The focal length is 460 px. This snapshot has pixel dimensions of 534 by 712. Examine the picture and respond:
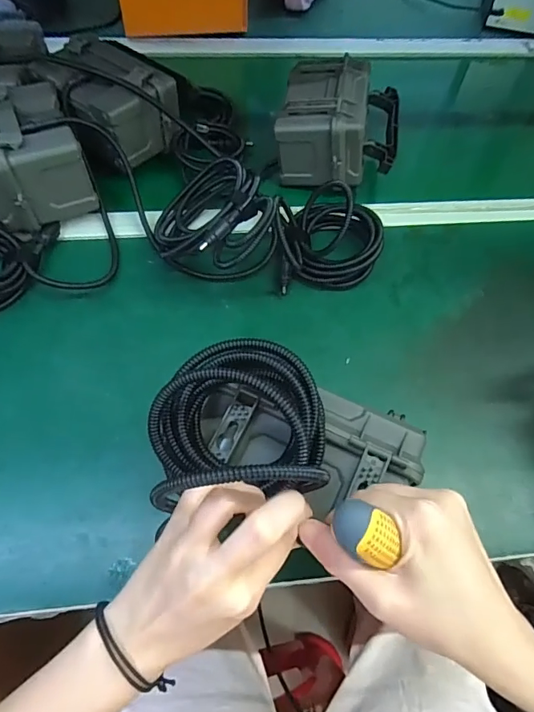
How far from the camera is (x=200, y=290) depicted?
1.732 ft

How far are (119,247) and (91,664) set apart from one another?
16.71 inches

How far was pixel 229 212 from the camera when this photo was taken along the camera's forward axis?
46.2cm

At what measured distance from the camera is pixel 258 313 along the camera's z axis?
0.513 meters

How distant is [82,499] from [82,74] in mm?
517

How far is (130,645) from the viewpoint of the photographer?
0.836 feet

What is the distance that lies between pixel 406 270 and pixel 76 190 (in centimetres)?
39.8

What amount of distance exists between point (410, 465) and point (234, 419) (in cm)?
13.0

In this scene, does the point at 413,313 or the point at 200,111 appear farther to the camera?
the point at 200,111

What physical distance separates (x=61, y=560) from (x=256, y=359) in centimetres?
23.8

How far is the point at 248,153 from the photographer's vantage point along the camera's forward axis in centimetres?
66.4

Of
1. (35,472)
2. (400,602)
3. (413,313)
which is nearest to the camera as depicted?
(400,602)

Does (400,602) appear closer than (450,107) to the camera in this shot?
Yes

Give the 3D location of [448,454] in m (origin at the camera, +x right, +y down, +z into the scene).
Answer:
(0.175, 0.095, 0.441)

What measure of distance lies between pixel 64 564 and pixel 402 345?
0.384 m

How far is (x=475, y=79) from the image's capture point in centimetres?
93.7

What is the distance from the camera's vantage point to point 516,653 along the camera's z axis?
238 mm

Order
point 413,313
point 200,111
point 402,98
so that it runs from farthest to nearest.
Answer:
1. point 402,98
2. point 200,111
3. point 413,313

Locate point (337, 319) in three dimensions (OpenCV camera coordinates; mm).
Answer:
(79, -41, 511)

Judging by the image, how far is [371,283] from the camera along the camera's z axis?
542mm

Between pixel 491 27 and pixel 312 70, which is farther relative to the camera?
pixel 491 27

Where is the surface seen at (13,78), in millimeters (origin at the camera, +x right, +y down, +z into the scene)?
(-315, -344, 566)

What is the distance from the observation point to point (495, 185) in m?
1.029
